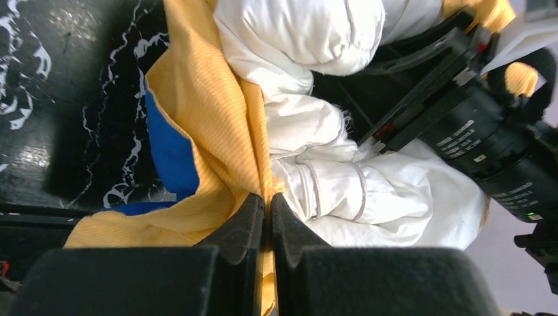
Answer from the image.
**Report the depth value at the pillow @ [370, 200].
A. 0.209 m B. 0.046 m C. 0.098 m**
A

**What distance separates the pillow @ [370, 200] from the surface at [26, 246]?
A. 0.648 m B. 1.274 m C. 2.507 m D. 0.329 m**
D

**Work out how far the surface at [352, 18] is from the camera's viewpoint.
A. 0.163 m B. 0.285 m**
A

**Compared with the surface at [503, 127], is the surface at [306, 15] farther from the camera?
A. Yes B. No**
B

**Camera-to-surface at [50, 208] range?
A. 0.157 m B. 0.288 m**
B

